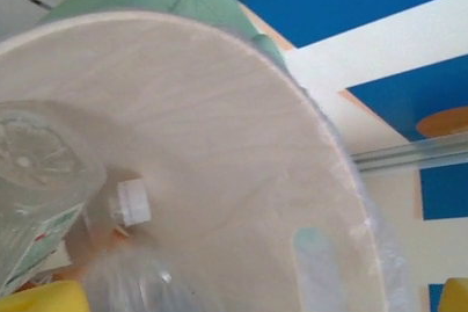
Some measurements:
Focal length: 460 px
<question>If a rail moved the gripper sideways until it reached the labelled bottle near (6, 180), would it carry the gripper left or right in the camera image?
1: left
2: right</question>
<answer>1</answer>
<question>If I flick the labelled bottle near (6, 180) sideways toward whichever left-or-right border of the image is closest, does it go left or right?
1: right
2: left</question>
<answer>2</answer>
